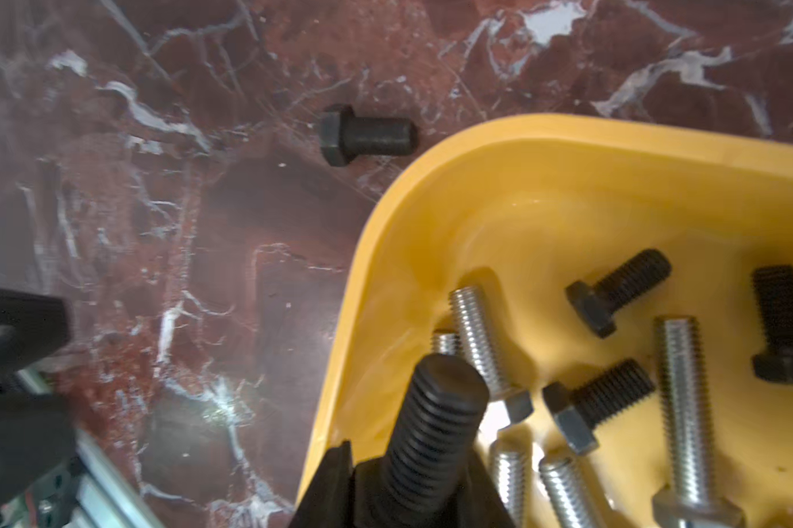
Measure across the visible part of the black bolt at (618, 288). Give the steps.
Actual span ≈ 3.3 cm
Edges: (580, 317), (663, 255)
Apparent span = √((663 - 580)² + (317 - 255)²) = 104 px
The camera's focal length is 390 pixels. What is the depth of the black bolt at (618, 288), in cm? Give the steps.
Distance from the camera = focal length × actual span / apparent span = 390 × 3.3 / 104 = 12.4 cm
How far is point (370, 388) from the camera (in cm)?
13.8
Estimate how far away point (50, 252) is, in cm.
31.0
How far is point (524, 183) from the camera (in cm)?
13.4
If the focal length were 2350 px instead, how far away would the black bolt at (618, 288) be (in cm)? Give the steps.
Distance from the camera = focal length × actual span / apparent span = 2350 × 3.3 / 104 = 74.6 cm
